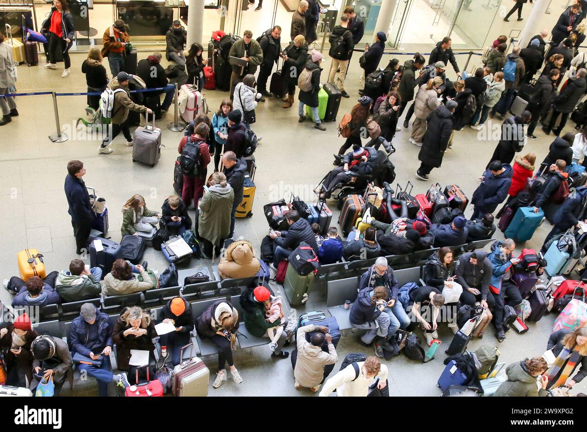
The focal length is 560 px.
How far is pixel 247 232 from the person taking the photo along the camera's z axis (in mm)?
9259

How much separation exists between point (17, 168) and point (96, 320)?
4.52m

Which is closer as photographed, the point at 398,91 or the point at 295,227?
the point at 295,227

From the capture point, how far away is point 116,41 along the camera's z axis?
11381 millimetres

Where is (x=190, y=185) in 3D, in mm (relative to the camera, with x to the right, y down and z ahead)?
(-1649, -493, 9055)

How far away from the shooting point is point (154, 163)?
10.3 metres

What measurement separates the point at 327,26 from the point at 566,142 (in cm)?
748

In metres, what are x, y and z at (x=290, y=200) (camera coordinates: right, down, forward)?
(-0.06, -0.27, 9.77)

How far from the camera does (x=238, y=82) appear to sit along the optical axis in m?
11.3

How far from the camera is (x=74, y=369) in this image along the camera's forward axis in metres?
6.54

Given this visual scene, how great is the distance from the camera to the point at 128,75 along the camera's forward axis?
988 cm

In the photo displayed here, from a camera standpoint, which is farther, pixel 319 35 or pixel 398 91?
pixel 319 35

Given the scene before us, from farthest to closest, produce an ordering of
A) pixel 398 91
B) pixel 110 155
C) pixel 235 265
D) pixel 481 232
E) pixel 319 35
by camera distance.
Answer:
pixel 319 35
pixel 398 91
pixel 110 155
pixel 481 232
pixel 235 265

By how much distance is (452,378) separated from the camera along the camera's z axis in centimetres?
722

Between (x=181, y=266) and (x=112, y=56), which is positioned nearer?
(x=181, y=266)

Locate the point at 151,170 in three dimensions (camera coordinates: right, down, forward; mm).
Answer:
(-2556, -814, 10165)

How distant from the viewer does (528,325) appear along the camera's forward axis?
8.66 metres

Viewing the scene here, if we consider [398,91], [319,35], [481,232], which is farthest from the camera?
[319,35]

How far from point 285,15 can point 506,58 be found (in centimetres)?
608

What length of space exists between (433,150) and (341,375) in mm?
5901

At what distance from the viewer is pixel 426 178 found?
37.3 feet

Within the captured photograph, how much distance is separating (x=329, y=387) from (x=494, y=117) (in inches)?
399

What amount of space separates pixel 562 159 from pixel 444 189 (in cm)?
217
